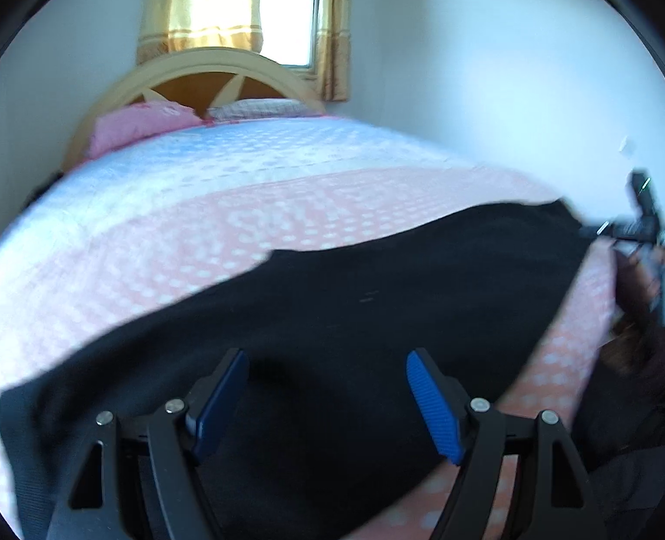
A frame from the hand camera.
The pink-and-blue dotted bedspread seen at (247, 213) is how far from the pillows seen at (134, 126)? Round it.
47 in.

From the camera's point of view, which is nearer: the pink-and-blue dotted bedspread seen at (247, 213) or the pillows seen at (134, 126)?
The pink-and-blue dotted bedspread.

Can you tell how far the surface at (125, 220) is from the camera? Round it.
11 in.

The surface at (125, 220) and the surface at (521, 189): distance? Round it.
32 in.

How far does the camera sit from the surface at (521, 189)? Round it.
20 in.

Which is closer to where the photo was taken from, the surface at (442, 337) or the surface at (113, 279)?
The surface at (442, 337).

